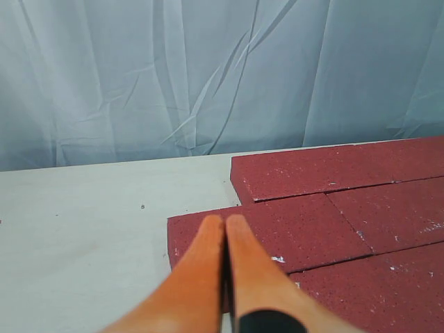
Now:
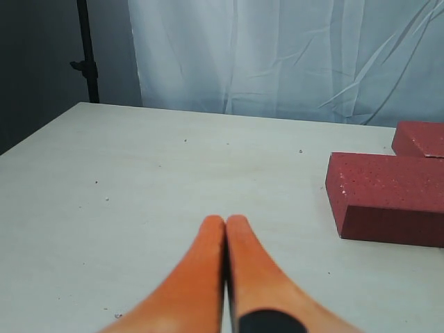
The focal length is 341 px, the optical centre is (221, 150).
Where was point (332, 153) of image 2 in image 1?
[168, 220]
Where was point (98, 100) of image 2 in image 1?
out of view
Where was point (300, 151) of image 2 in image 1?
[142, 206]
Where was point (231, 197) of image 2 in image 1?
[57, 302]
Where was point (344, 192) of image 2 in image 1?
hidden
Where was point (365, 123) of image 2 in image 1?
[208, 152]
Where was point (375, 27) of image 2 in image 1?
[199, 63]
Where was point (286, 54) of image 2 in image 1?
[114, 94]
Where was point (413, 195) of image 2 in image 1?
hidden
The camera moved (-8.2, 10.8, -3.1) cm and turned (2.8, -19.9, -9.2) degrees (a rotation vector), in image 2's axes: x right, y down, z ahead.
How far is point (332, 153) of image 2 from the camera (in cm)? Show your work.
In image 1: (168, 220)
Lens distortion: small
With the camera's turn undone = (168, 220) rotated by (-2.8, 19.9, 9.2) degrees = (275, 238)
Disparity in y = 238 − 153 = 85 px
Pixels from centre = 238 − 150 = 88 px
Depth = (focal length × move down − pixels from centre × move ahead) / disparity = (341 × 10.8 − 88 × (-3.1)) / 85 = (3682.8 − (-272.8)) / 85 = 3955.6 / 85 = 46.5 cm
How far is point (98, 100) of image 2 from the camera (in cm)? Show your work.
In image 1: out of view, so can't triangulate
Depth by eye ≈ 78.1 cm
